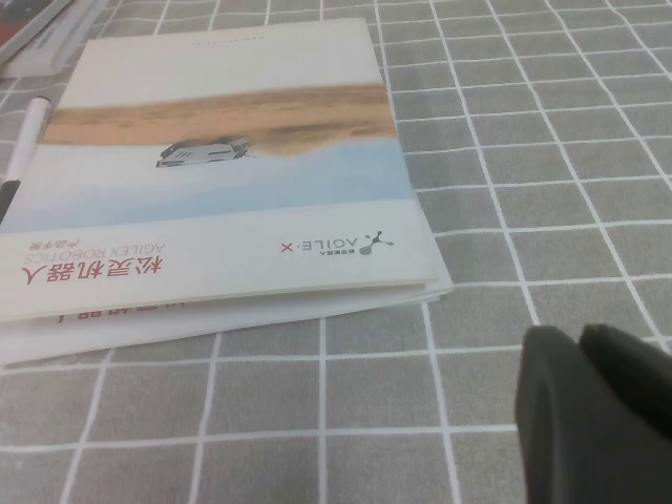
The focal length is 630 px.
Q: Depth estimate for the spot at (210, 350), please. Reply in plain English.
A: Somewhere near 11.2 inches.
Q: Determine the distance from the spot at (104, 25) to the spot at (210, 350). Reply in plain English.
A: Close to 16.0 inches.
Q: How much is the distance from the spot at (459, 369) to the spot at (164, 231)? Reply in plain English.
A: About 6.2 inches apart.
